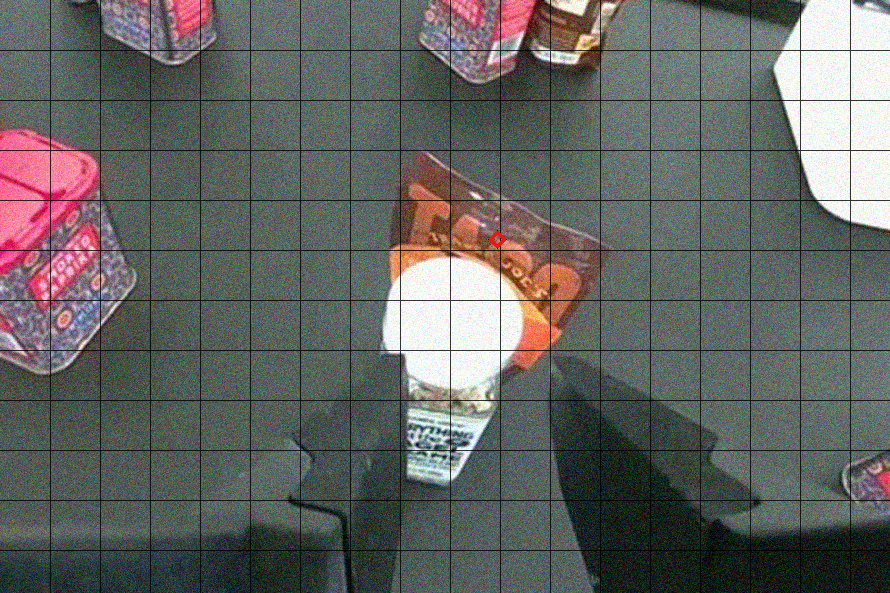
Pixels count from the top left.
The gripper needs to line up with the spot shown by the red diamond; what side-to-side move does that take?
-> 1.8 centimeters right
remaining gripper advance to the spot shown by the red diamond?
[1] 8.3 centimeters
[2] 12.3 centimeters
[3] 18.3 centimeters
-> 2
